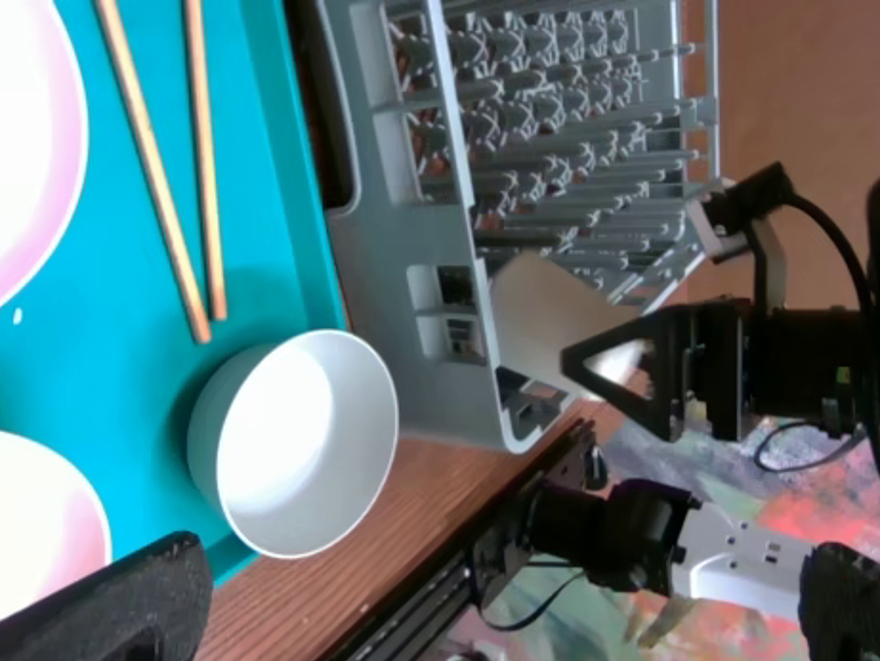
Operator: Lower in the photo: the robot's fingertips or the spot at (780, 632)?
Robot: The spot at (780, 632).
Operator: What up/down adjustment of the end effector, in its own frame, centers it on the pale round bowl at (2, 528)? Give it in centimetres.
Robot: 10 cm down.
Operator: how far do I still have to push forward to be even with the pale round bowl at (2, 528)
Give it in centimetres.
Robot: 11 cm.
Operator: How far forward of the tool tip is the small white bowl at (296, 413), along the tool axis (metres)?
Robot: 0.24 m.
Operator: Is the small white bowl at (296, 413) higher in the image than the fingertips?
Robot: Yes.
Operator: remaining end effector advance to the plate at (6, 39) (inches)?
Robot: 7 in.
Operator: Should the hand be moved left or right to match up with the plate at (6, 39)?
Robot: Left.
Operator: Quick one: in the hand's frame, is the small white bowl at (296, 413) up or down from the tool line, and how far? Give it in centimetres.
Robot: 12 cm down.
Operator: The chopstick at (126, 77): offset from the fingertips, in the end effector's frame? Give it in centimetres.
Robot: 16 cm left / 6 cm up / 22 cm forward.
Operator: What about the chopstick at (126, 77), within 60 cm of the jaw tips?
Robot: Yes.
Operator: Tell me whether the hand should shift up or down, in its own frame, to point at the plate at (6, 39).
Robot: Up.
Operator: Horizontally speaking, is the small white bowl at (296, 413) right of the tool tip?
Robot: No.
